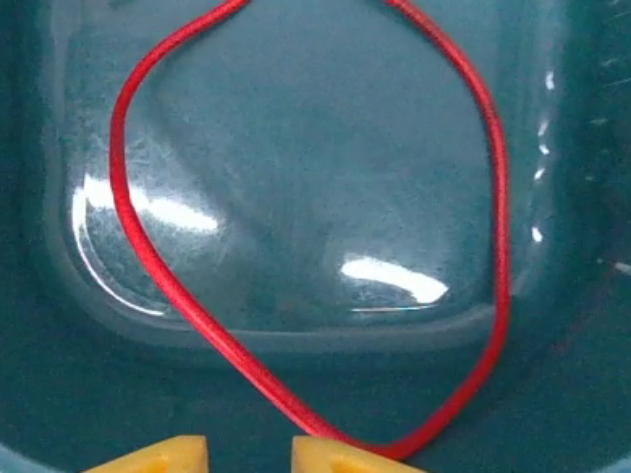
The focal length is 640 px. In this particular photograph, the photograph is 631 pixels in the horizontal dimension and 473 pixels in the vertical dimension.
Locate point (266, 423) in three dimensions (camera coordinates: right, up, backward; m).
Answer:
(-0.011, -0.042, -0.143)

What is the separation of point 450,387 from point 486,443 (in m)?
0.026

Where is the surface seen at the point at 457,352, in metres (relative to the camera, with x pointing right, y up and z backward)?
(0.037, -0.031, -0.174)

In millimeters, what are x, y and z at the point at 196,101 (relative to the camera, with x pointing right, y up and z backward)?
(-32, 36, -168)

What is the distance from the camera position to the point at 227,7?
0.542ft

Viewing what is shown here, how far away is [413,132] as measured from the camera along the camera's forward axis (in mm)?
173

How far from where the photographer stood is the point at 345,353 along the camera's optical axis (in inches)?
6.84

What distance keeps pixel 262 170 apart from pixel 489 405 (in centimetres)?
8.1

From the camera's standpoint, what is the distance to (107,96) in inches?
6.51

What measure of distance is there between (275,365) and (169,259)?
0.040m

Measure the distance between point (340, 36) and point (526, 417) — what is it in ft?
0.338

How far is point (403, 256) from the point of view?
0.176 metres

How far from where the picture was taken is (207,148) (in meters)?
0.170

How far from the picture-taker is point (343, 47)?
17.0 centimetres

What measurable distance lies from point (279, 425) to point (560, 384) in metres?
0.062

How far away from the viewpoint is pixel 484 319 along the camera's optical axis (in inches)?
6.98

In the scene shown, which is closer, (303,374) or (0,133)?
(0,133)

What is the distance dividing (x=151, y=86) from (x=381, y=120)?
0.062 metres

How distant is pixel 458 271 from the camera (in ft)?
0.582

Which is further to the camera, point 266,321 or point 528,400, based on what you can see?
point 266,321

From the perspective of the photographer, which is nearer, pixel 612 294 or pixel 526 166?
pixel 612 294
